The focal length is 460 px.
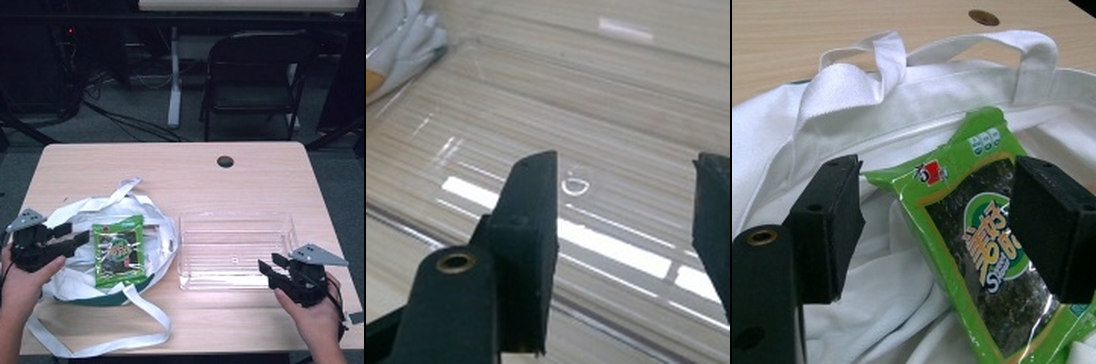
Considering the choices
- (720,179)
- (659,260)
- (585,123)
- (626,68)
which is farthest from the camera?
(626,68)

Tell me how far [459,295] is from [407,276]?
0.15 m

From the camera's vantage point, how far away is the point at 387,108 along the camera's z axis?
273mm

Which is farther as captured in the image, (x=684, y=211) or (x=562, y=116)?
(x=562, y=116)

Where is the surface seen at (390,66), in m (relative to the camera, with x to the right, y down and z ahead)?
(-0.091, -0.068, 0.273)

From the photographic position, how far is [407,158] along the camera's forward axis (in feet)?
0.81

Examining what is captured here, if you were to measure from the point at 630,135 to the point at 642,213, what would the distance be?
0.05m

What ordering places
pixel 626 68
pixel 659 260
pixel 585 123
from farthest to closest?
pixel 626 68 → pixel 585 123 → pixel 659 260

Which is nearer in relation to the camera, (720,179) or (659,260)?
(720,179)

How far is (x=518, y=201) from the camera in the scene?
3.25 inches

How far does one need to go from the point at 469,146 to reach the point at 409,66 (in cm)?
7.4

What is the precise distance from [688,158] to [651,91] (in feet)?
0.17

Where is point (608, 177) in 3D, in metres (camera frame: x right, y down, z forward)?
(0.030, -0.002, 0.217)

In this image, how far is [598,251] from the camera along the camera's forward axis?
196mm

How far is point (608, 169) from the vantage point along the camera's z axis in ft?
0.72

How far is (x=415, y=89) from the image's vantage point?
0.919 feet

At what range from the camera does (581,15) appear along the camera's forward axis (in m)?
0.30

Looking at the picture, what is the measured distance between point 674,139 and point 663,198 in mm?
36

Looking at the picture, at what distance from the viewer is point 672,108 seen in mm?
236

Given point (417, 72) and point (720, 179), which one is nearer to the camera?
point (720, 179)

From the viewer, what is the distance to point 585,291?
186 mm

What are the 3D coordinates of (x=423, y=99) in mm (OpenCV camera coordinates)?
(-72, -48, 273)

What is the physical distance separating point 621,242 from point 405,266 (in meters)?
0.10
